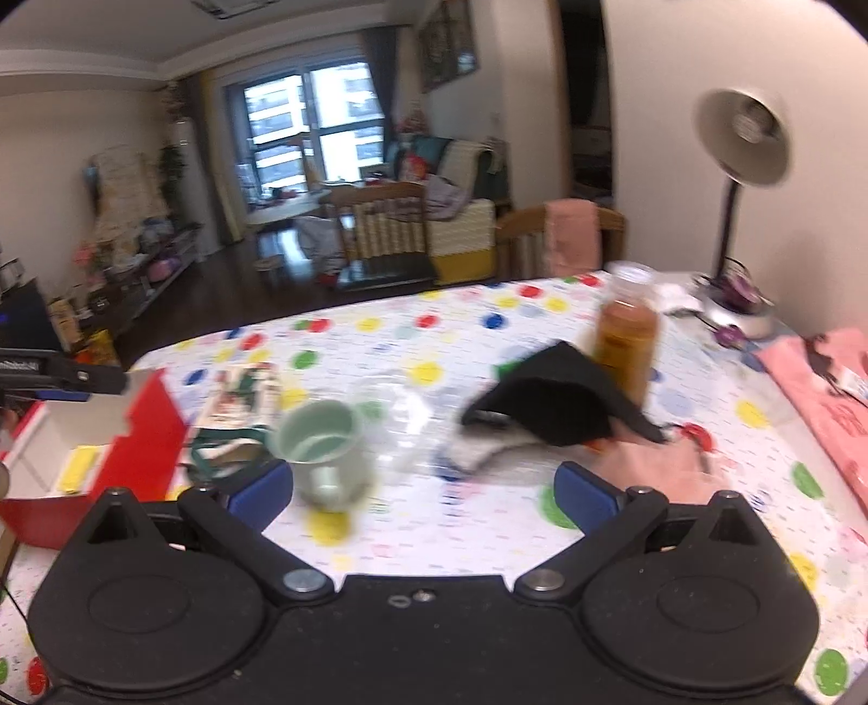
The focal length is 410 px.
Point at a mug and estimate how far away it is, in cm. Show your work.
Location: (320, 439)
Opposite edges: (298, 408), (357, 496)
Apparent size = sqrt((357 - 298)^2 + (496 - 408)^2) = 106 px
Actual size: about 10.1 cm
Distance = focal length * actual size / apparent size = 410 * 10.1 / 106 = 39.1 cm
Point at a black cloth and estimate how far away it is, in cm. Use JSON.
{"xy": [559, 392], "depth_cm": 32.9}
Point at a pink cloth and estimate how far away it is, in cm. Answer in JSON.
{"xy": [570, 218], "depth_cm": 105.5}
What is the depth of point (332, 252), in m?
2.466
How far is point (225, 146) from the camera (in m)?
3.824
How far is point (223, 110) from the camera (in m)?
3.606
